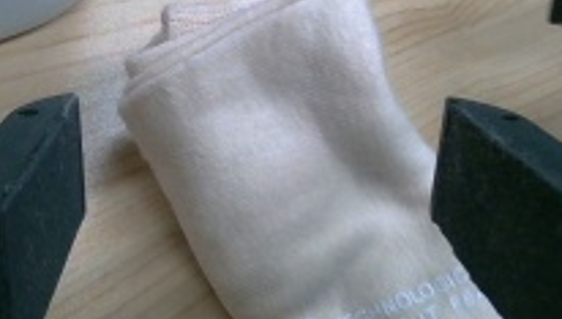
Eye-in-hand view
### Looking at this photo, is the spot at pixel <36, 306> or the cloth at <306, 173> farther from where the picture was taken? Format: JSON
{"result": "cloth at <306, 173>"}

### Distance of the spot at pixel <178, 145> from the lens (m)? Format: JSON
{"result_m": 0.123}

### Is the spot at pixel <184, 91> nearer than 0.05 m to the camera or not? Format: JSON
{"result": false}

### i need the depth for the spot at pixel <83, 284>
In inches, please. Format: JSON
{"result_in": 4.9}

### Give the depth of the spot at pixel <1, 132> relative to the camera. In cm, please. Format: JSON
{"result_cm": 8.1}

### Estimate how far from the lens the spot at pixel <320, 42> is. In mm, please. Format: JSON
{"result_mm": 125}

